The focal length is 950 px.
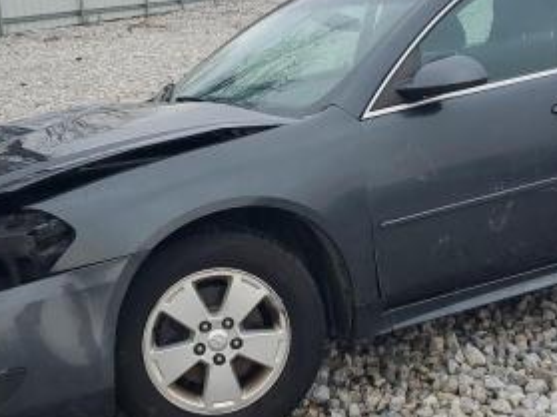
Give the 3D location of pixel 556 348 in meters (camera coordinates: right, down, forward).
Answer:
(1.10, 0.55, 3.70)

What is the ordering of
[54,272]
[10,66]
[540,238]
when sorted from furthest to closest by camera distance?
[10,66] > [540,238] > [54,272]

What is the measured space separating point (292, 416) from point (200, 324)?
57 cm

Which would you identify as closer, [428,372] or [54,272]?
[54,272]

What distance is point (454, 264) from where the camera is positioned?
11.0 feet

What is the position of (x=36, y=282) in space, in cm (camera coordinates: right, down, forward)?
(-70, 21, 284)

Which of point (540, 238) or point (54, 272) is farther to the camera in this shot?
point (540, 238)

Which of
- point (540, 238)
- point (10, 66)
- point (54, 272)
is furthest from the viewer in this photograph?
point (10, 66)

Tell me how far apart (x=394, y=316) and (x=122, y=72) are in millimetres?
10500

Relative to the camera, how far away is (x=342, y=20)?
12.7 feet

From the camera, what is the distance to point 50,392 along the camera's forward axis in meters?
2.85

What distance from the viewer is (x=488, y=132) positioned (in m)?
3.35

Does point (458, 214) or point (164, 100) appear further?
point (164, 100)

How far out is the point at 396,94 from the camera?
3275 millimetres

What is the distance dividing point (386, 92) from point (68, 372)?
1.39 meters

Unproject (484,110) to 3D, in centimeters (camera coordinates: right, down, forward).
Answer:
(74, -35, 337)

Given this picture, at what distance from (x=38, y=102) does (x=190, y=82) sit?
22.9 ft

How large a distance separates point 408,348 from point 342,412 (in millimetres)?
539

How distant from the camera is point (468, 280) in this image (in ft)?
11.1

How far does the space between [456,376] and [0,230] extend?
172 centimetres

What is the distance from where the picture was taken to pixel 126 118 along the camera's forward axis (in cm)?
357

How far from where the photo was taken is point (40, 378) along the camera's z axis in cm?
283

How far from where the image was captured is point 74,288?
2831 mm
